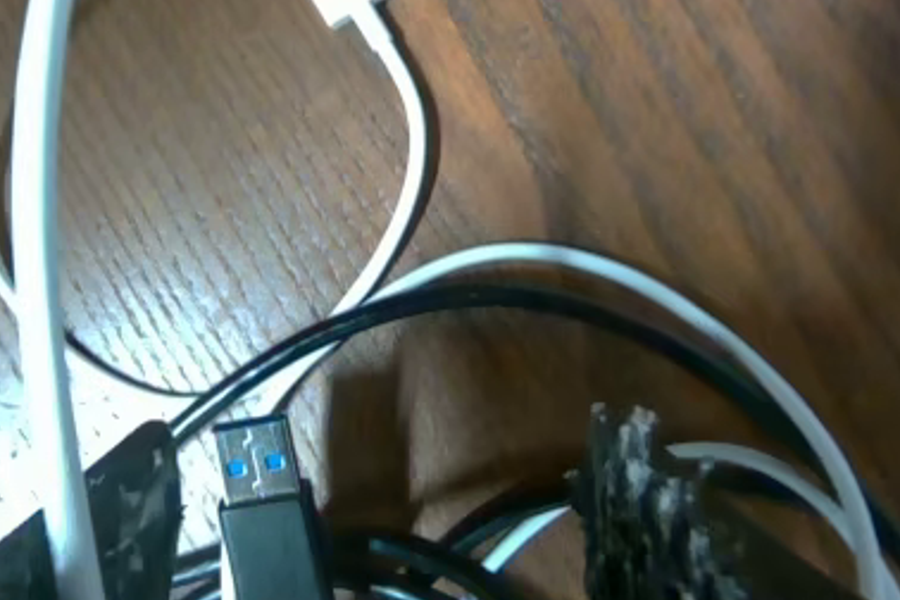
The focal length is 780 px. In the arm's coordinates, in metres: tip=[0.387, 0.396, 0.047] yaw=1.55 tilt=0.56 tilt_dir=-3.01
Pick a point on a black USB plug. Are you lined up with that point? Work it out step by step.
Black USB plug: at (267, 515)
Going straight down, the gripper lands at: (389, 436)
Error right in the image: about -0.017 m
Error up in the image: about -0.008 m
Image right, in the arm's axes = (cos(yaw), sin(yaw)) = (cos(1.55), sin(1.55)) = (0.021, 1.000)
Image up, in the arm's axes = (-sin(yaw), cos(yaw)) = (-1.000, 0.021)
Move = error right * image right + error up * image up = -0.017 * (0.021, 1.000) + (-0.008) * (-1.000, 0.021) = (0.008, -0.017) m
Goal = tip + move = (0.387, 0.396) + (0.008, -0.017) = (0.395, 0.379) m
Length of the move = sqrt(0.008^2 + (-0.017)^2) = 0.019 m
Lined up (within 0.02 m)? 0.019 < 0.02, so yes
